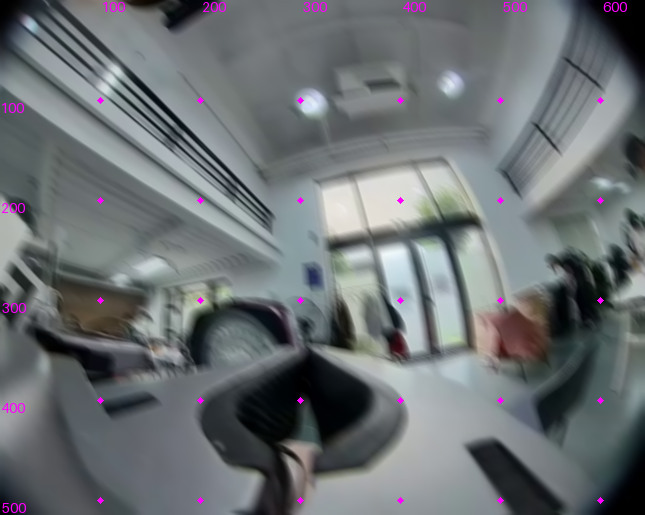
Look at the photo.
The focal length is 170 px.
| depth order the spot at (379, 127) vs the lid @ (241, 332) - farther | spot at (379, 127) |
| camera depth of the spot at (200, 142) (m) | 1.97 |
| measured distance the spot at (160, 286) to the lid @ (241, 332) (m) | 6.89 |
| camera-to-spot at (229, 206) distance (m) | 2.15 |
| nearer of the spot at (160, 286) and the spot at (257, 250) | spot at (257, 250) |
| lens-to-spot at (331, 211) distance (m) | 3.98 |
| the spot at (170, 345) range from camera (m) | 3.71 |
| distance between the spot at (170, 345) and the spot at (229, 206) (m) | 5.07 |
